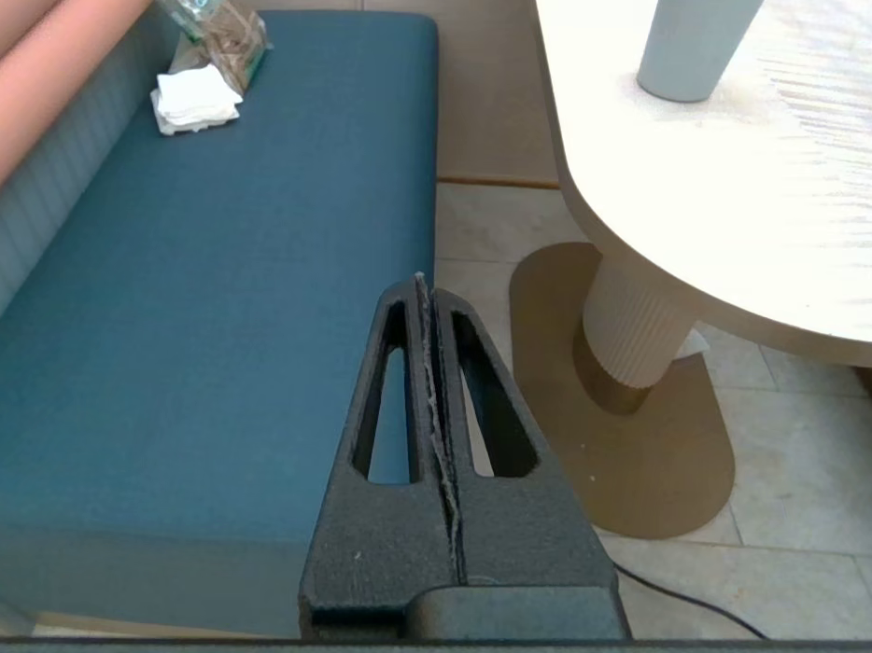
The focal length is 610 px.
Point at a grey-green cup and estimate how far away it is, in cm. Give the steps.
Location: (706, 10)
Opposite edges: (653, 22), (737, 45)
Apparent size = sqrt((737 - 653)**2 + (45 - 22)**2) = 87 px
True size ~ 6.3 cm
Distance from the camera = focal length * true size / apparent size = 610 * 6.3 / 87 = 44.2 cm
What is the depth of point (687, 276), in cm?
34.1
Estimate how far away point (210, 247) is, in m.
0.777
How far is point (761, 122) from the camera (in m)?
0.452
